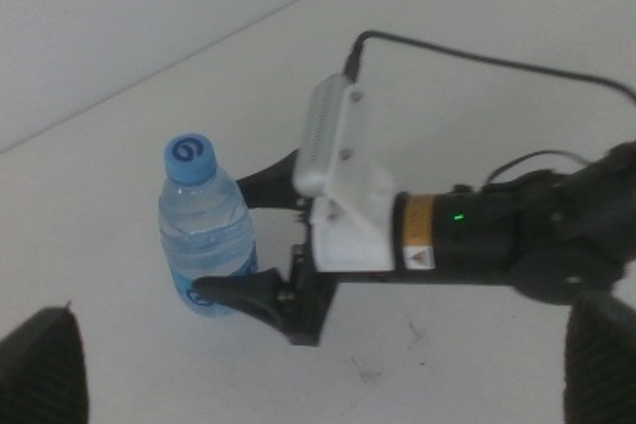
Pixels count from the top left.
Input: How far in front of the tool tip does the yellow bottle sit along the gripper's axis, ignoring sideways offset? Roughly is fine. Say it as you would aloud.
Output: no yellow bottle visible
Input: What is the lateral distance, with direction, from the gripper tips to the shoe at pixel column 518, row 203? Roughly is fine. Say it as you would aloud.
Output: no shoe in this image
